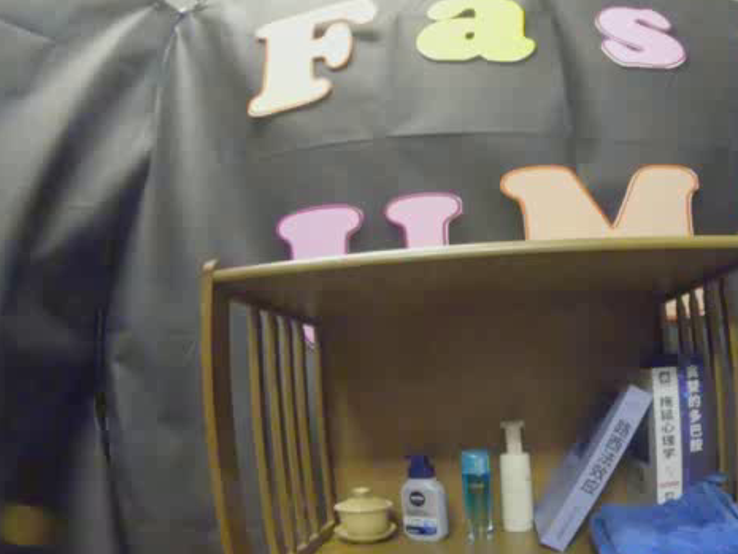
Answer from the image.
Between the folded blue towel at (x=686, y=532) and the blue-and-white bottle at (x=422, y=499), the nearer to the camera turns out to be the folded blue towel.
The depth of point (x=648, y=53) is 93.3 cm.
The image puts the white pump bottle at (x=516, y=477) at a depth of 65.3 cm.
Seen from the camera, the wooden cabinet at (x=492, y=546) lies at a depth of 57.1 cm.
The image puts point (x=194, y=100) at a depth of 100.4 cm.
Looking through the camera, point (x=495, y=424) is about 73.6 cm away.
